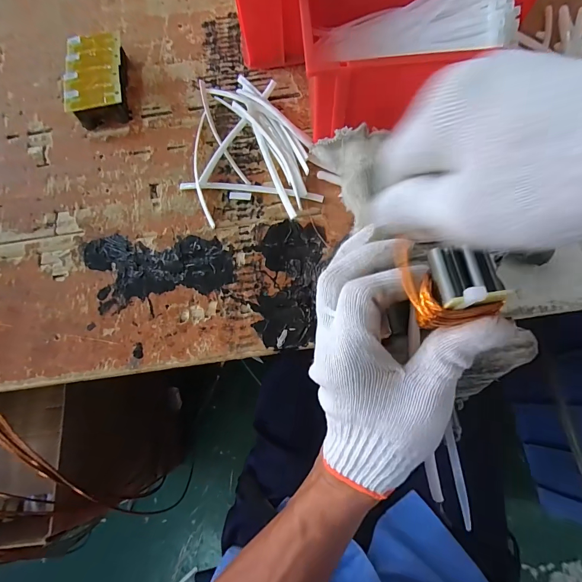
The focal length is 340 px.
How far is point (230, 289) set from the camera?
1.245 ft

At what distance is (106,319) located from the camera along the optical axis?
37.6 cm

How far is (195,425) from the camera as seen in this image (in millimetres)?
1057

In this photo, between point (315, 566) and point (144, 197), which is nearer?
point (315, 566)

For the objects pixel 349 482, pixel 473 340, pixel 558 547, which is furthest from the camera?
pixel 558 547

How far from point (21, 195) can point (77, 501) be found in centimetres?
45.6

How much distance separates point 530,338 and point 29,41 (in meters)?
0.765

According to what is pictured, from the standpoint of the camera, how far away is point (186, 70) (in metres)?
0.491

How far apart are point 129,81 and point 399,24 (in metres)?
0.369

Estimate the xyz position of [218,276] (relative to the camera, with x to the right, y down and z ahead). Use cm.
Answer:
(-8.2, -1.6, 38.6)

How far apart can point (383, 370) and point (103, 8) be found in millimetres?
704

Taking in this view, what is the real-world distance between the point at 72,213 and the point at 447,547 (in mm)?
598

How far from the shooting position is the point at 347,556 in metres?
0.374

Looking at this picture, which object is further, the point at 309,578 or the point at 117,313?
the point at 117,313

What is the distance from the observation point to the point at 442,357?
0.193 meters

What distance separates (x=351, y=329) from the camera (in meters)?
0.201

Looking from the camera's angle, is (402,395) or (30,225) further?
(30,225)

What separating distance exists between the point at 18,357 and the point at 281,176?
0.357m

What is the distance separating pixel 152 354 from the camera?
36.3 cm

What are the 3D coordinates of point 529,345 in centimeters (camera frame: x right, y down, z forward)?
(15.8, 3.6, 22.5)

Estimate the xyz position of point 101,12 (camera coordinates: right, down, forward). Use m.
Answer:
(-0.303, -0.446, 0.543)

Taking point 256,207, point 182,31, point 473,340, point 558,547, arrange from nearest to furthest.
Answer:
1. point 473,340
2. point 256,207
3. point 182,31
4. point 558,547

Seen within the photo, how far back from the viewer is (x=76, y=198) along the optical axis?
42.7 centimetres
